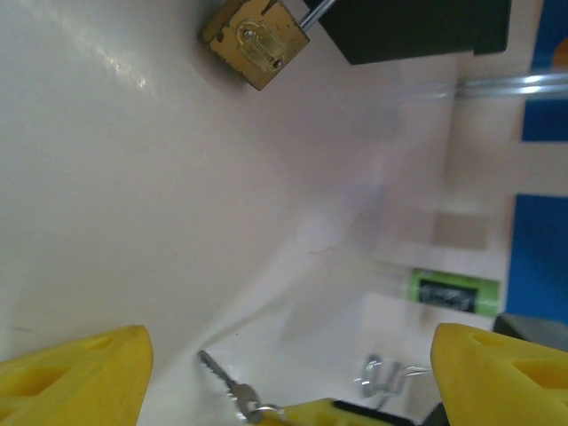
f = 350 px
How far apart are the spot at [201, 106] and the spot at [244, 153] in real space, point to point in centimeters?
3 cm
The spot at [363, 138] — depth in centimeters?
26 cm
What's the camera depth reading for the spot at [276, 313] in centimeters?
17 cm
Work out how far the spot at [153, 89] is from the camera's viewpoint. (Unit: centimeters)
10 cm
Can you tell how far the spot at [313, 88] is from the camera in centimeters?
18 cm
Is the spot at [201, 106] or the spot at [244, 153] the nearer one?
the spot at [201, 106]
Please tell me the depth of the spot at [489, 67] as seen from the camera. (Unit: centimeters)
71 cm
